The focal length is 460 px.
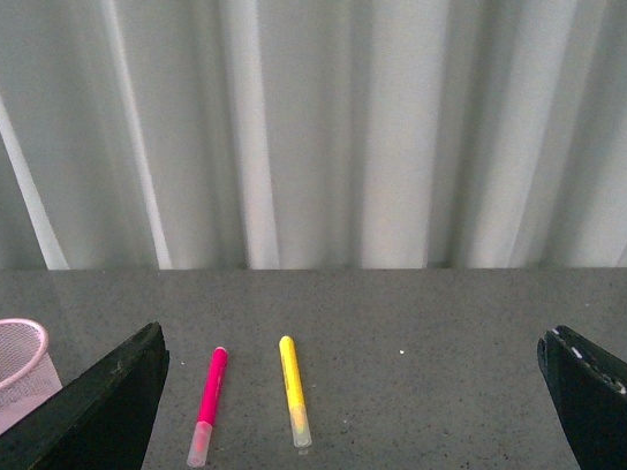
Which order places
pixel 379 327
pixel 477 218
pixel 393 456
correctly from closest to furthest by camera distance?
pixel 393 456
pixel 379 327
pixel 477 218

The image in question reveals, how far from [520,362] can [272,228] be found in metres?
0.339

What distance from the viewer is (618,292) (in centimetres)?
59.6

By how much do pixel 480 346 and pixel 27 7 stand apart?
0.624 metres

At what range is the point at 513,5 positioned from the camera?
501 millimetres

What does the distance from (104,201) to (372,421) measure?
477 mm

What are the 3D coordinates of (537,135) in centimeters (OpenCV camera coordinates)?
(26.4, -11.7, 54.0)

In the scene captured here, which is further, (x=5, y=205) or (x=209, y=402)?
(x=5, y=205)

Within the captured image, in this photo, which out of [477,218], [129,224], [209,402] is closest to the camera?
[209,402]

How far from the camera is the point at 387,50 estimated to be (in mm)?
514

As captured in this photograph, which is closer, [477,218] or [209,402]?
[209,402]

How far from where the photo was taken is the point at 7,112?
20.42 inches

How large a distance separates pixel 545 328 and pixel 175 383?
0.418 metres

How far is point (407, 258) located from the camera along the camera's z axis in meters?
0.652

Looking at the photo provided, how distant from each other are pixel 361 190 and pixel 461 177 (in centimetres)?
13.9

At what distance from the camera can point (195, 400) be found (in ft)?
1.460

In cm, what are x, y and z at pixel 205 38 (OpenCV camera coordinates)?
(-12.8, -23.3, 54.0)

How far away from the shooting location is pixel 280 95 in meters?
0.531

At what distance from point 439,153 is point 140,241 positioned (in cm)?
44.8

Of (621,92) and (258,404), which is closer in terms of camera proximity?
(258,404)

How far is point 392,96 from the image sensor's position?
0.538 metres

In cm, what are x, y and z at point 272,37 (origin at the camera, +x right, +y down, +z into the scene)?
(-4.4, -21.4, 49.6)

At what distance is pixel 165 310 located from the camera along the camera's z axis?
0.571 metres
